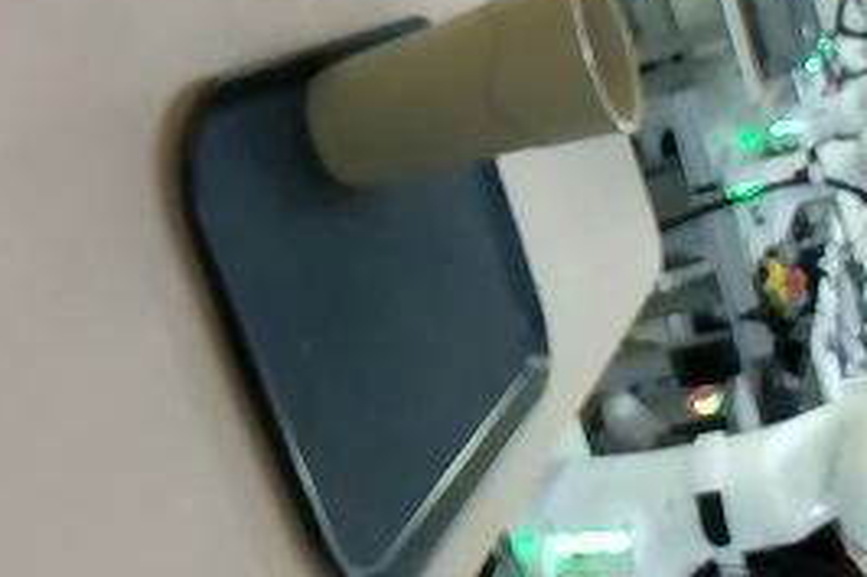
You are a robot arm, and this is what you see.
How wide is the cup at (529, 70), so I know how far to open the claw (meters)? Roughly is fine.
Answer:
0.07 meters
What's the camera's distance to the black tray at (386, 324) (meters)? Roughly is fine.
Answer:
0.64 meters
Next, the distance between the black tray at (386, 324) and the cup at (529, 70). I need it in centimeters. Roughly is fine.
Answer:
17 centimeters
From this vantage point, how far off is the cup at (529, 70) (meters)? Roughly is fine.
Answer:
0.56 meters
